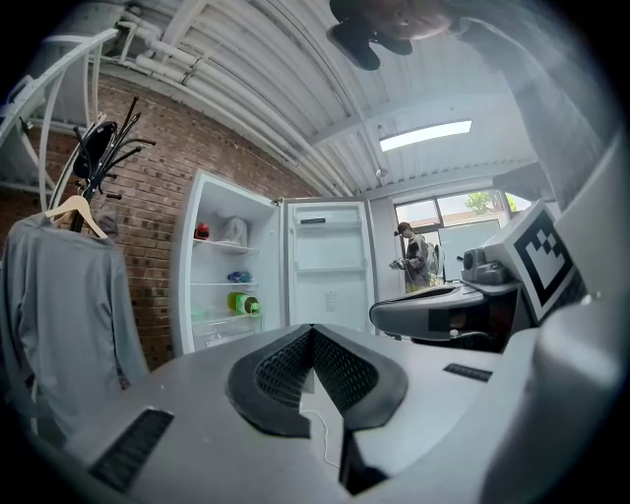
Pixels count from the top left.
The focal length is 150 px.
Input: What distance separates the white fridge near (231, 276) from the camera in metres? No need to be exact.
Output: 0.9m
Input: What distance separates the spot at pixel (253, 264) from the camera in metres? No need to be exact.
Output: 0.9m
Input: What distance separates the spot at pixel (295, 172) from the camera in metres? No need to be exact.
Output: 2.1m
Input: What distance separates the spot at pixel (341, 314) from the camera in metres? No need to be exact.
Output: 0.7m
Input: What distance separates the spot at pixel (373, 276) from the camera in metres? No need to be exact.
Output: 0.7m
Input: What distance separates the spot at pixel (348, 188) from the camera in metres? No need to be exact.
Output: 3.0m
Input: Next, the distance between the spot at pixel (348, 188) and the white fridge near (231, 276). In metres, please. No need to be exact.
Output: 2.8m
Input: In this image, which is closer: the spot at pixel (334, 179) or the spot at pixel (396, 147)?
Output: the spot at pixel (396, 147)
